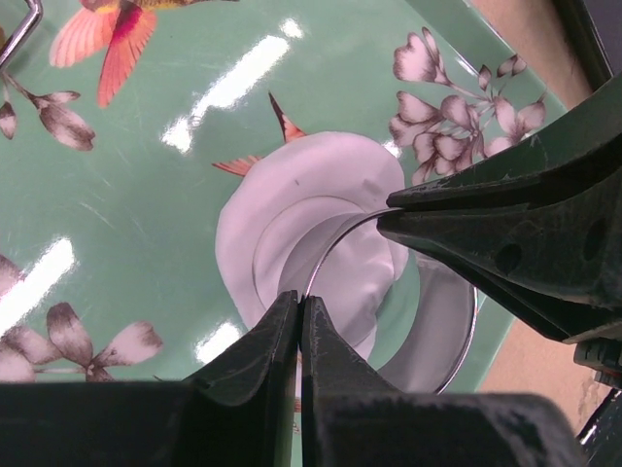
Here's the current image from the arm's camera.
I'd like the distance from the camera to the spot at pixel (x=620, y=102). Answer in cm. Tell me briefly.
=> Roughly 8.0 cm from the viewpoint.
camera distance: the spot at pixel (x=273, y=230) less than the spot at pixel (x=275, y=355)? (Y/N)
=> N.
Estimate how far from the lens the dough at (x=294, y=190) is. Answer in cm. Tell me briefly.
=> 18.4 cm or so.
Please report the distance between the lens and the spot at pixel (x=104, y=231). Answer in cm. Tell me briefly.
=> I'd estimate 16.5 cm.
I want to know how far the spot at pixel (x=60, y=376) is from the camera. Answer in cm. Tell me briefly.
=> Approximately 16.6 cm.
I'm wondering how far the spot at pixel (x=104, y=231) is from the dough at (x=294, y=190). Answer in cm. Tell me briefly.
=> approx 7.8 cm
